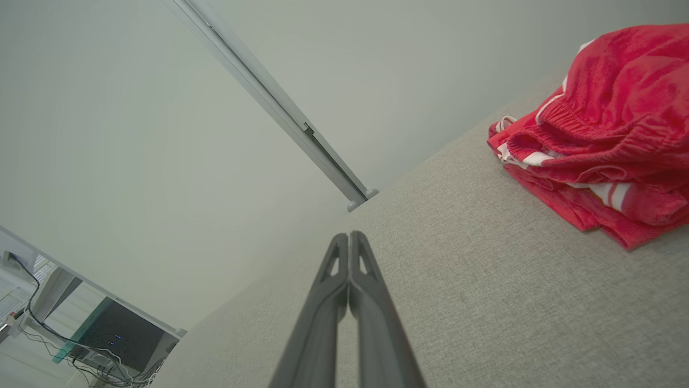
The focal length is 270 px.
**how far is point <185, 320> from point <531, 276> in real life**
~1.295 m

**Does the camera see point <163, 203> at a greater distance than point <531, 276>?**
Yes

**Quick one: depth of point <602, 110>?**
~0.189 m

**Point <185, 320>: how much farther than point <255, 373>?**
~0.793 m

